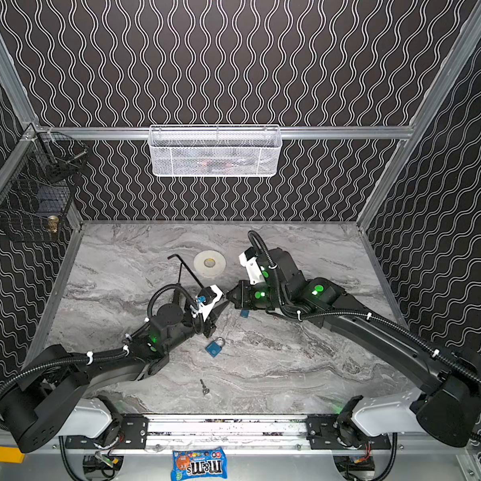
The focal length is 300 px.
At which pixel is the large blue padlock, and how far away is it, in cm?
(215, 347), 88.9 cm
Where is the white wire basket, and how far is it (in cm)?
(229, 152), 61.7 cm
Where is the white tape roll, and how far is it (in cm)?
(210, 264), 108.8 cm
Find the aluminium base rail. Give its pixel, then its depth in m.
(166, 433), 0.768 m
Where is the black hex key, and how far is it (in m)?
(175, 255), 1.117 m
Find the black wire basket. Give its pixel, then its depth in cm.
(34, 204), 95.2 cm
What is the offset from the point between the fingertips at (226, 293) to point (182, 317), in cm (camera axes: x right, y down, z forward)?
-10.3, 3.3, -13.4
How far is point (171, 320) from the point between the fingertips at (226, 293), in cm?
19.3
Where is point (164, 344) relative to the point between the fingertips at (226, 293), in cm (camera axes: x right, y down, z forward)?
-14.2, 9.3, -12.1
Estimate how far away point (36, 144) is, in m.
0.909
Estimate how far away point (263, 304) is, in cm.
64.7
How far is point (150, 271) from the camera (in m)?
1.076
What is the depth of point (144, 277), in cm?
105.9
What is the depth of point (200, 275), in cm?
105.9
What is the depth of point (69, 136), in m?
0.934
